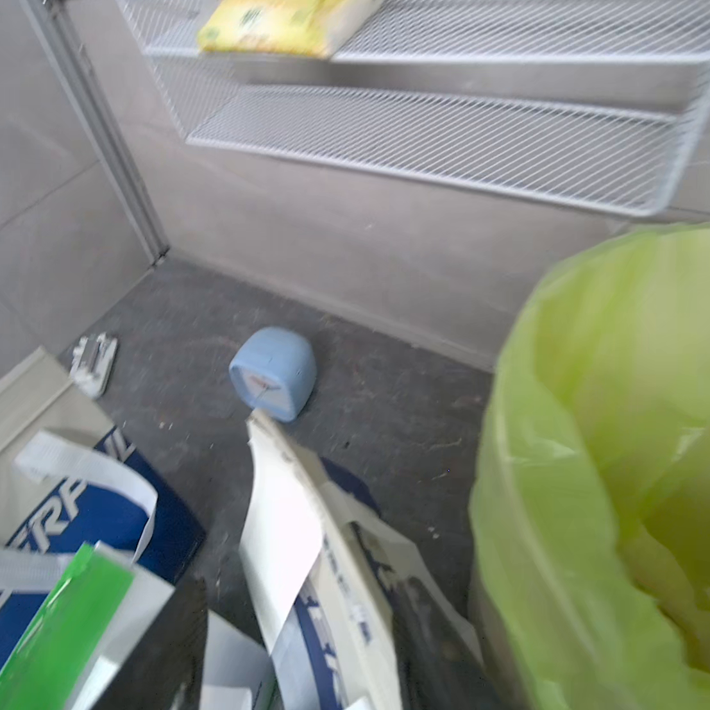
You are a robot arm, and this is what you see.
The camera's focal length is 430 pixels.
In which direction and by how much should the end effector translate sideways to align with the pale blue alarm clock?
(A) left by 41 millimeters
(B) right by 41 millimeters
A
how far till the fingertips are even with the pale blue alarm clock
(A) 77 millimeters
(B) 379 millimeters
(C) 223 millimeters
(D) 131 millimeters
B
